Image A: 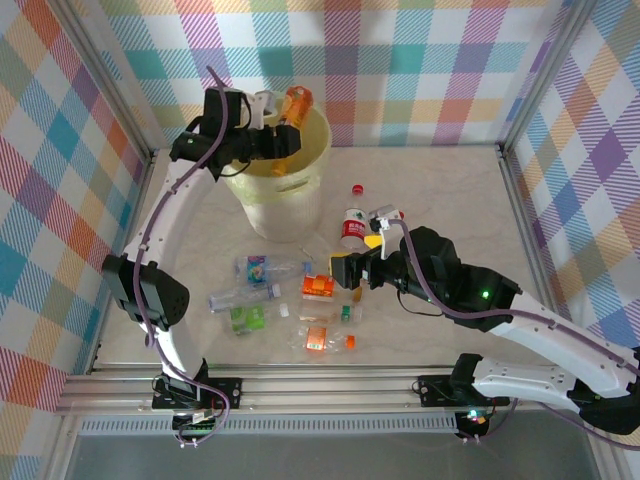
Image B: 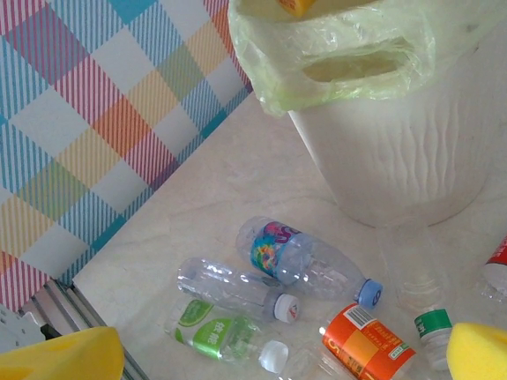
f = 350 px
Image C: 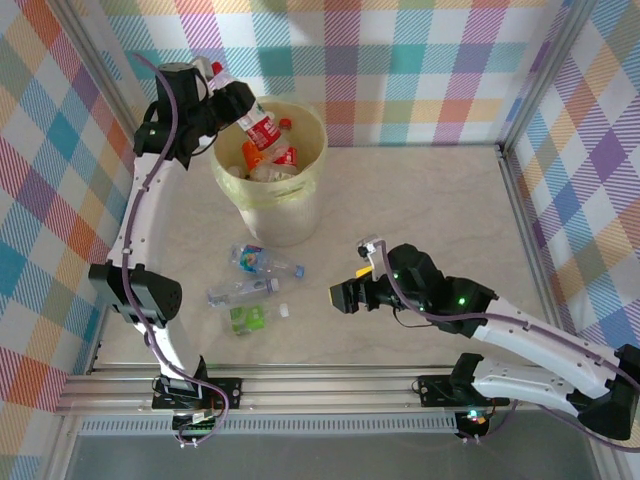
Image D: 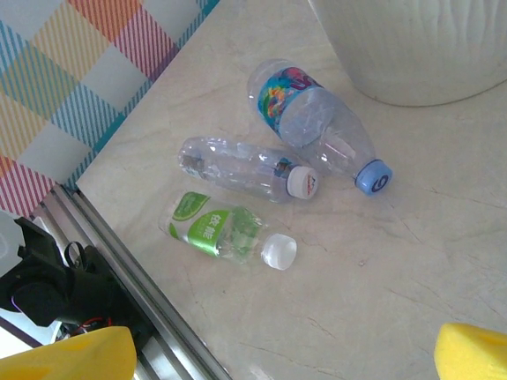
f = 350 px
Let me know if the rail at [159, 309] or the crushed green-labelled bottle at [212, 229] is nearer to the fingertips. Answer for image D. The crushed green-labelled bottle
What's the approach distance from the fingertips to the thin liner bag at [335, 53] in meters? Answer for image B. 0.20 m
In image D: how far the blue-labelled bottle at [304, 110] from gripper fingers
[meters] 0.28 m
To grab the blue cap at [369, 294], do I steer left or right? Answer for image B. Right
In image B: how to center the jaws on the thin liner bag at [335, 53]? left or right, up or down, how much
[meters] Right 0.04 m, then up 0.07 m
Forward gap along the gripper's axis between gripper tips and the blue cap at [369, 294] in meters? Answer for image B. 0.23 m
